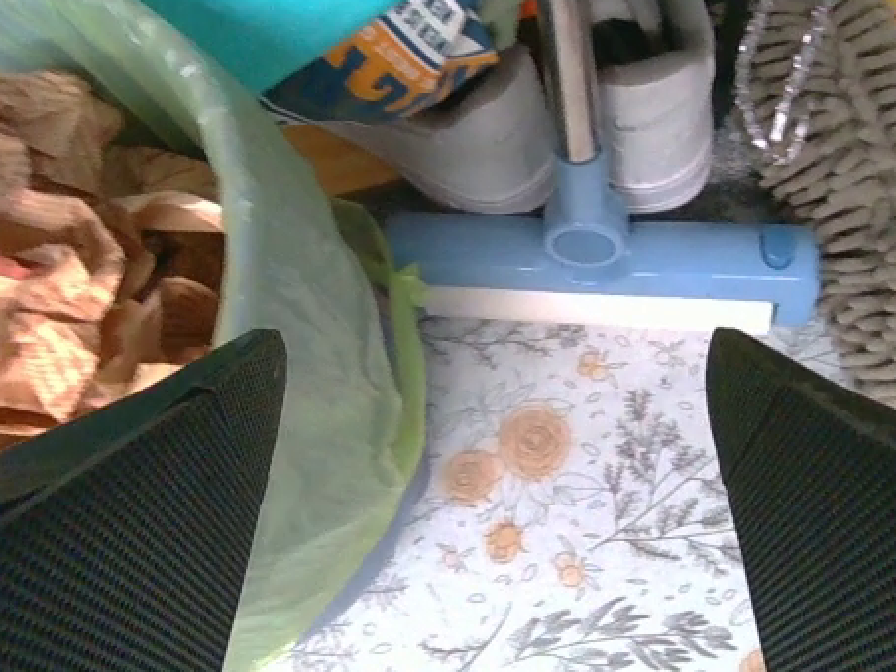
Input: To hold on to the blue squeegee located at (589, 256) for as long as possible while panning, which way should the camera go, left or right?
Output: Right.
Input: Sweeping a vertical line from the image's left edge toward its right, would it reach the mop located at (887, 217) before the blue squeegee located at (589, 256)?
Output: No.
